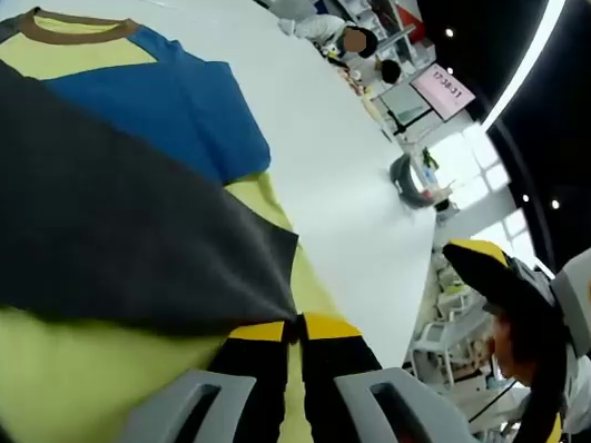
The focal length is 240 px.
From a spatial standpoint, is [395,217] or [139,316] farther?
[395,217]

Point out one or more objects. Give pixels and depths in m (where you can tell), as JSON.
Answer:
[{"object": "yellow template", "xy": [48, 365]}, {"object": "grey bin", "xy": [413, 178]}, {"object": "white table", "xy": [304, 131], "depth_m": 0.300}, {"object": "garment", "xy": [81, 198]}]

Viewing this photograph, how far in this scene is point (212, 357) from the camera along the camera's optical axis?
9.7 centimetres

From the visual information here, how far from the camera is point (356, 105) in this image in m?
0.835

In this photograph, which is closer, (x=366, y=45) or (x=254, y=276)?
(x=254, y=276)

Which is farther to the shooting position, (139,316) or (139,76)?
(139,76)

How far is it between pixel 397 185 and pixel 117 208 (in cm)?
68.7

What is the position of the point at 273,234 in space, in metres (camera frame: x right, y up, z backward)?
(-0.015, -0.009, -0.163)

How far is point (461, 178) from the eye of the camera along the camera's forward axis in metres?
4.359

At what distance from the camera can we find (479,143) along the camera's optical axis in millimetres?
3954

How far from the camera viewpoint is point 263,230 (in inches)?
6.13

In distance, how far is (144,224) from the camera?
0.095 meters

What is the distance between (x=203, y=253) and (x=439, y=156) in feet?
18.748

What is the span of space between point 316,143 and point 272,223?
0.188 metres

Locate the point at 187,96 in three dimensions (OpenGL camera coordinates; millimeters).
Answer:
(-86, 98, -154)

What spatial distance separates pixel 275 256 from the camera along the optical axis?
15.6 cm

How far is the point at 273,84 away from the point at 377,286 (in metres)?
0.311

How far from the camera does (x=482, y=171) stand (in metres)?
4.026
